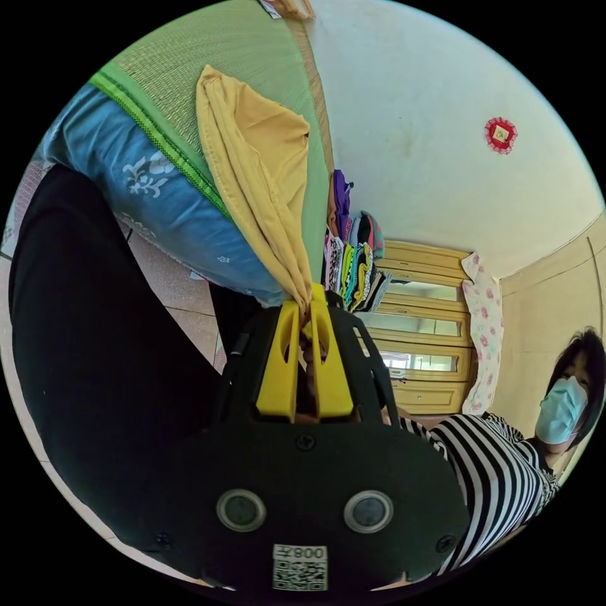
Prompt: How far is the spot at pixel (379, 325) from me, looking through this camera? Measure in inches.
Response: around 87.8 inches

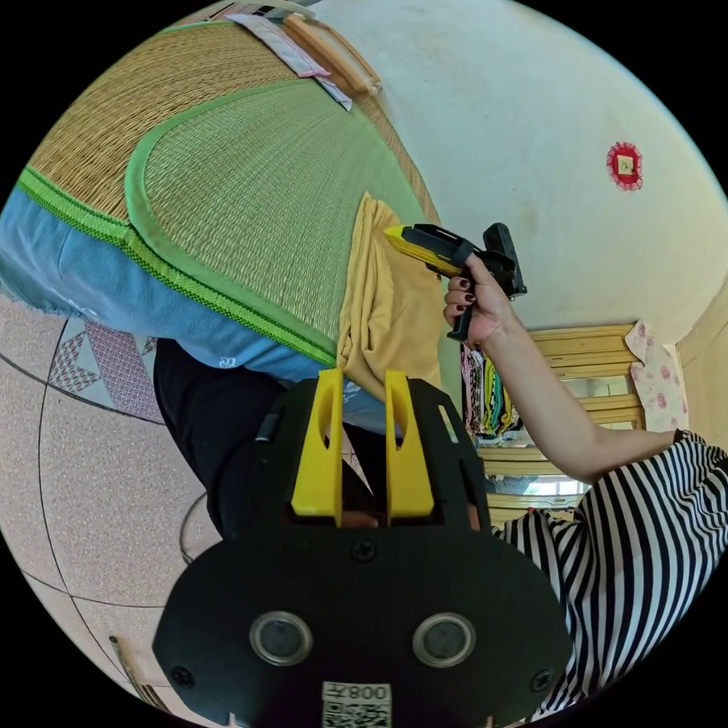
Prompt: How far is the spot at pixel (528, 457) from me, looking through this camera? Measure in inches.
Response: around 69.9 inches

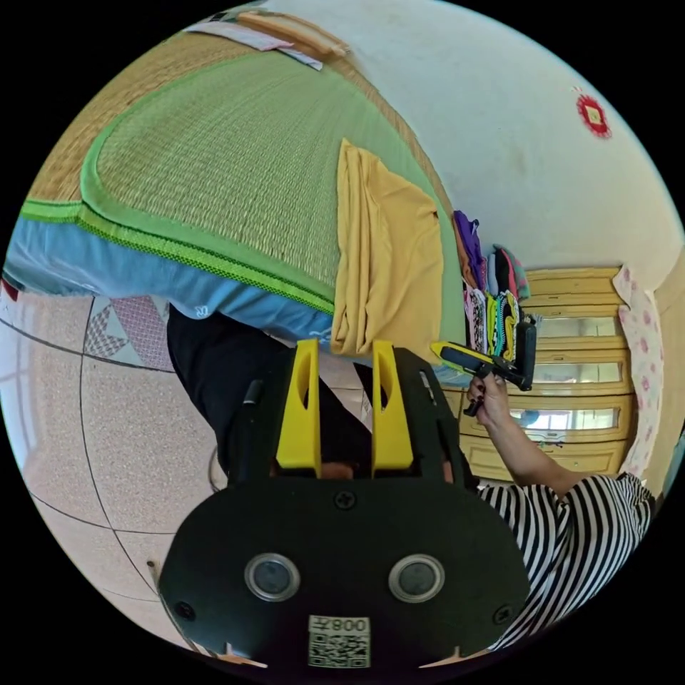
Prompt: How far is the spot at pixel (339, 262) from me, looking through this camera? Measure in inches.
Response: around 10.6 inches

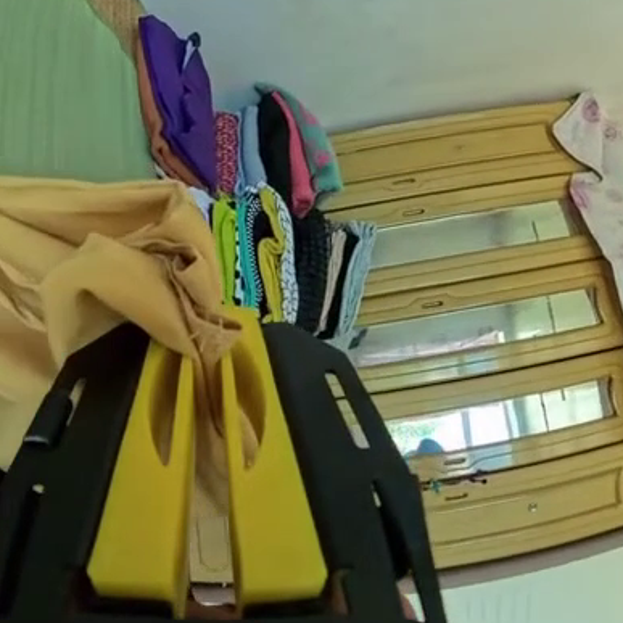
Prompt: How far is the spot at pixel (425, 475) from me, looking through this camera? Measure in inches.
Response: around 90.4 inches

